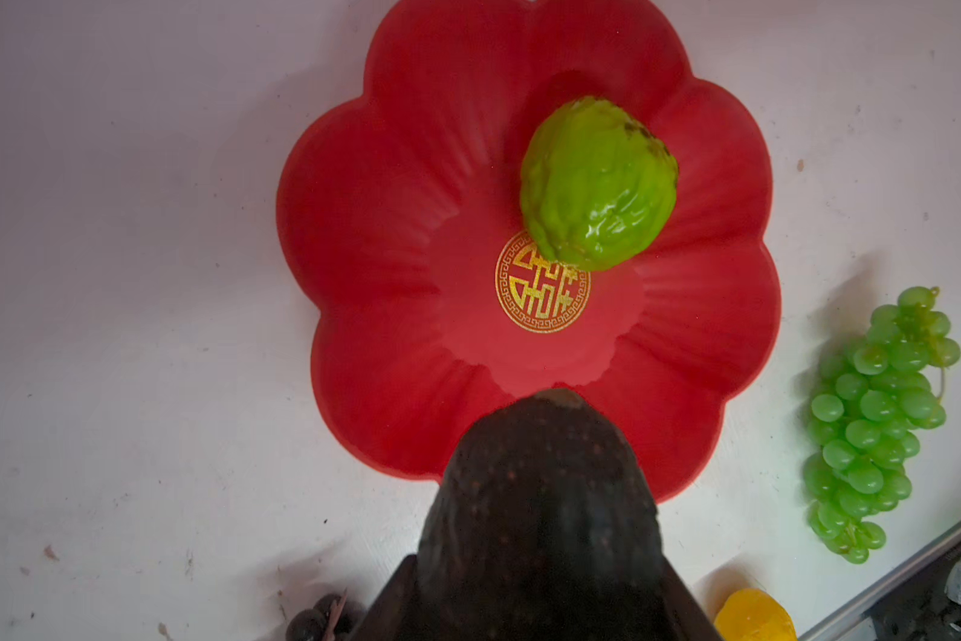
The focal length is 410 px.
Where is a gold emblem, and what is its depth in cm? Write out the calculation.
Position in the image: (543, 283)
Edges: (497, 264), (580, 316)
Size in pixels = √((580 − 497)² + (316 − 264)²) = 98 px
Physical size ≈ 5.9 cm
Distance = focal length × physical size / size in pixels = 410 × 5.9 / 98 = 24.7 cm
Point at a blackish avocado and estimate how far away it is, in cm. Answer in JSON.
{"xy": [537, 509], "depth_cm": 7.0}
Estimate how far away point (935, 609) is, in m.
0.34
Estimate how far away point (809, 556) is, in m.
0.32
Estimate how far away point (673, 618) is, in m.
0.07
